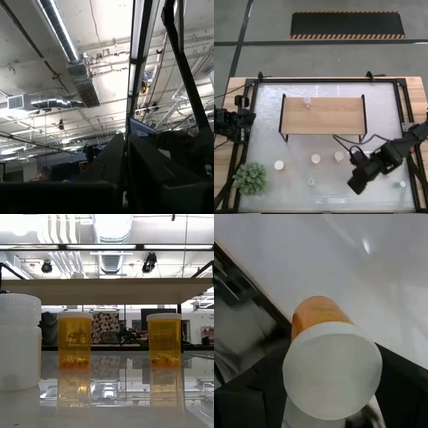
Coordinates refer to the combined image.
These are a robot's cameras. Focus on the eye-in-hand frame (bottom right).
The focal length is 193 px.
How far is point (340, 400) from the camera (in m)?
0.088
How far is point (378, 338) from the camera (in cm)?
27.4
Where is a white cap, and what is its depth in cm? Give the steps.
Location: (295, 374)
Opposite edges: (309, 414), (354, 325)
Apparent size = sqrt((354 - 309)**2 + (414 - 325)**2) = 100 px
Actual size ~ 4.6 cm
Distance = focal length * actual size / apparent size = 193 * 4.6 / 100 = 8.9 cm
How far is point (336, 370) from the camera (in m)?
0.084
